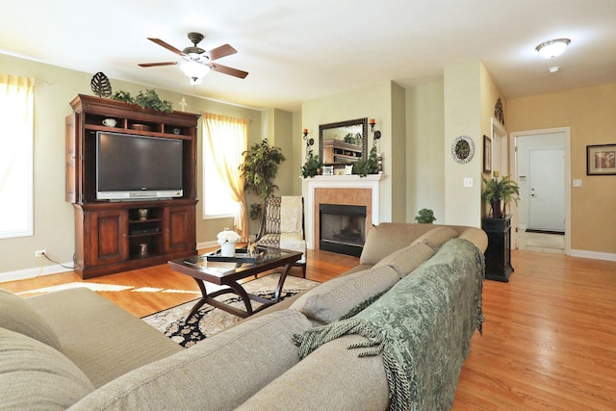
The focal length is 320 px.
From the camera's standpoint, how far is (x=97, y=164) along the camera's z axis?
13.3 ft

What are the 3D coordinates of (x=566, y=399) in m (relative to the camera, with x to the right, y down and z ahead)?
(1.40, 1.05, 1.75)

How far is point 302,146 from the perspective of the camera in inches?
240

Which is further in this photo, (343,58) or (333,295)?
(343,58)

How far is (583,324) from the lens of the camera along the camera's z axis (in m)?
2.65

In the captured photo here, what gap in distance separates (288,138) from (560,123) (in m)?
4.80

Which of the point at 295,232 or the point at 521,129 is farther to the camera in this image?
the point at 521,129

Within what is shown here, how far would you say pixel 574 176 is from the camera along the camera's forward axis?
5.21m

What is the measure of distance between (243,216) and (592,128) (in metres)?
5.99

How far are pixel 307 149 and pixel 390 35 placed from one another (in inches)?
110

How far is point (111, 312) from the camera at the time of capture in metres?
1.72

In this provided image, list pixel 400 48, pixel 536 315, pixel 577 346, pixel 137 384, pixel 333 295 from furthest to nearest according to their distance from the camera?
pixel 400 48 → pixel 536 315 → pixel 577 346 → pixel 333 295 → pixel 137 384

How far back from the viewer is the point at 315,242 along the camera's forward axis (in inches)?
224

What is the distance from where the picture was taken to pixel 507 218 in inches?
158

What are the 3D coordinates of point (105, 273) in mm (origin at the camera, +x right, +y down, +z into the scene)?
(-2545, 858, 4059)

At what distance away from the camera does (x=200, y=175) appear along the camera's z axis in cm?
575

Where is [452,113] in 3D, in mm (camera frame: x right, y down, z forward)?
(1870, -1193, 4172)

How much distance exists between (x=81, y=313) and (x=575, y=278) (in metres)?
4.97

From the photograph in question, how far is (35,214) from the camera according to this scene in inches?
158

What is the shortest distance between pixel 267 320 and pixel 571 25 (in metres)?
4.02

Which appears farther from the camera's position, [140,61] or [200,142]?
[200,142]

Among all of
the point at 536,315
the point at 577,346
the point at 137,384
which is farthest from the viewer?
the point at 536,315

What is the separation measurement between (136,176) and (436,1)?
4.02 metres
